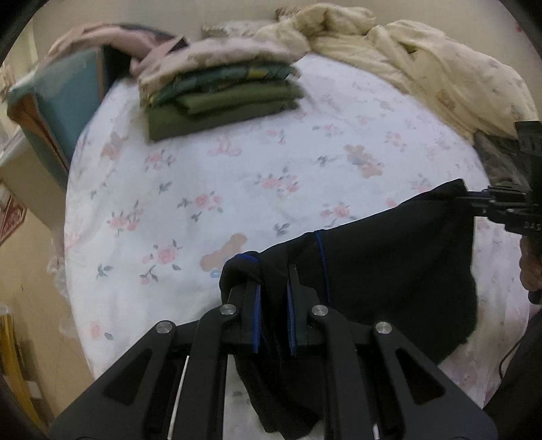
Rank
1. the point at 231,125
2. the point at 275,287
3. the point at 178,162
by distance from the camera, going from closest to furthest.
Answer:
the point at 275,287 → the point at 178,162 → the point at 231,125

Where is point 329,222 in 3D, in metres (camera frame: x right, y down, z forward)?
(0.062, 0.005, 0.222)

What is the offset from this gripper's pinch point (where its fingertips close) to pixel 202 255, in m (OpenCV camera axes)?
(-0.067, 0.001, 0.059)

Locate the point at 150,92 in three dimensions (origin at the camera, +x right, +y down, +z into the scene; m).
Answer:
(-0.206, -0.212, 0.262)

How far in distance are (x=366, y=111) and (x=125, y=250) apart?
1.596ft

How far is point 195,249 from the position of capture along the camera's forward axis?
19.2cm

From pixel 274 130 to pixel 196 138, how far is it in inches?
4.95

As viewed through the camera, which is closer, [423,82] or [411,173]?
[411,173]

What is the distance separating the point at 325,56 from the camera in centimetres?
65.9

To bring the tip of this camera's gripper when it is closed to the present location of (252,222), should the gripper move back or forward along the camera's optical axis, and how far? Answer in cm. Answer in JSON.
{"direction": "forward", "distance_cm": 8.5}

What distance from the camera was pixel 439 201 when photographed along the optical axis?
0.517ft

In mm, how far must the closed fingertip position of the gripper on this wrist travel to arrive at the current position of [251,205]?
112

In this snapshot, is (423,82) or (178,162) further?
(423,82)

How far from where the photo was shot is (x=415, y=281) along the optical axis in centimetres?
13.6

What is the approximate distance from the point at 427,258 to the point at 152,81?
0.435m

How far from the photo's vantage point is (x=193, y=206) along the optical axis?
22.3cm

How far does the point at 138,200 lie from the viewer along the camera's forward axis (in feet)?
0.726

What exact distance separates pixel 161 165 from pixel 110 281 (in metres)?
0.172

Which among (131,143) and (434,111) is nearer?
(131,143)

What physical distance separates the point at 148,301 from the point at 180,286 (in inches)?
1.39

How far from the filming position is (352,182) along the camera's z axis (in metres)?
0.262

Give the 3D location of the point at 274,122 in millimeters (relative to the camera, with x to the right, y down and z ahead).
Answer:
(3, -166, 335)

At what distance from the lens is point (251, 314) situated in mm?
77

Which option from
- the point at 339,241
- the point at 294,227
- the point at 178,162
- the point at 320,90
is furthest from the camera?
the point at 320,90

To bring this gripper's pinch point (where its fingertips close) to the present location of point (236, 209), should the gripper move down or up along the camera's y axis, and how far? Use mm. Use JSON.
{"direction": "up", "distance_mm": 44}

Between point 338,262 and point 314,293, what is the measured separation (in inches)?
1.76

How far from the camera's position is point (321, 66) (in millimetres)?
537
